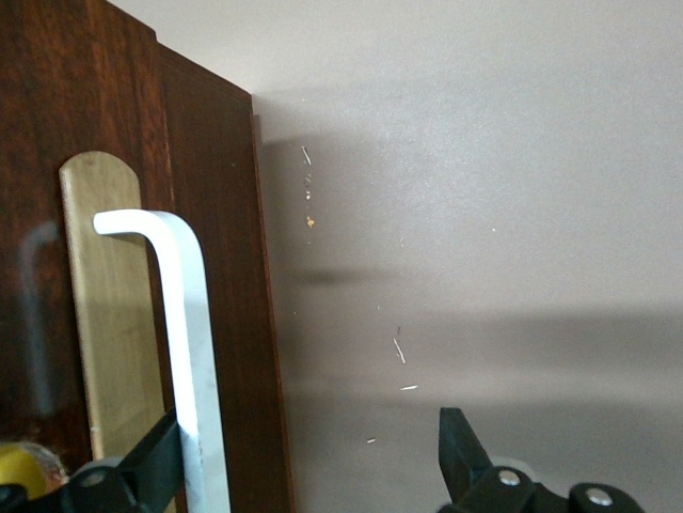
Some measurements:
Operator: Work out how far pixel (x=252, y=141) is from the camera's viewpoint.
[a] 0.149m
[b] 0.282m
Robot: b
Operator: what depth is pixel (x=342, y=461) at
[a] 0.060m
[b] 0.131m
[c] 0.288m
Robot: c
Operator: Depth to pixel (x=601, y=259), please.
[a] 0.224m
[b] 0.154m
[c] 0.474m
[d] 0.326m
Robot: a
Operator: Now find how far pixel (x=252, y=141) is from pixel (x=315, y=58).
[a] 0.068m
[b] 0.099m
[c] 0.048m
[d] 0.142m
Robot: a
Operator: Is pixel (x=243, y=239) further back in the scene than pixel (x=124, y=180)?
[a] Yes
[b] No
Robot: a
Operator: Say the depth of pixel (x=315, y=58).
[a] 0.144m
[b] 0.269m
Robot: b
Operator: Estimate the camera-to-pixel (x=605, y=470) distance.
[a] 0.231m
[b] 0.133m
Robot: a
